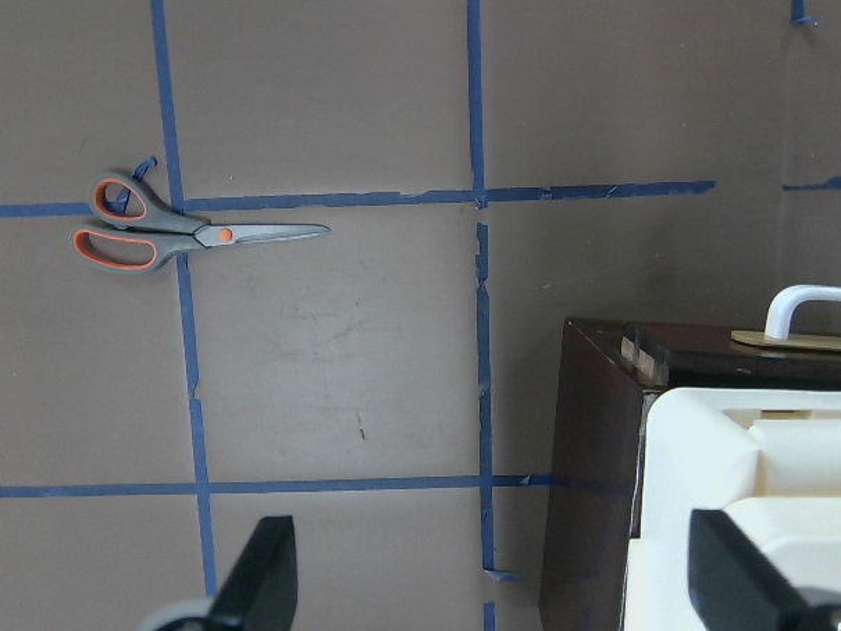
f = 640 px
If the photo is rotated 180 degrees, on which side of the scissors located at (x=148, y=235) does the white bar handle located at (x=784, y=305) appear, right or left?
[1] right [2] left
[2]
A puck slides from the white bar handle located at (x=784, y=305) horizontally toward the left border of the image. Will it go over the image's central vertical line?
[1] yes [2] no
[1]
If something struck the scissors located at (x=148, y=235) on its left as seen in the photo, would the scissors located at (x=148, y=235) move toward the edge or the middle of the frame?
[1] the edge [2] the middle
[2]
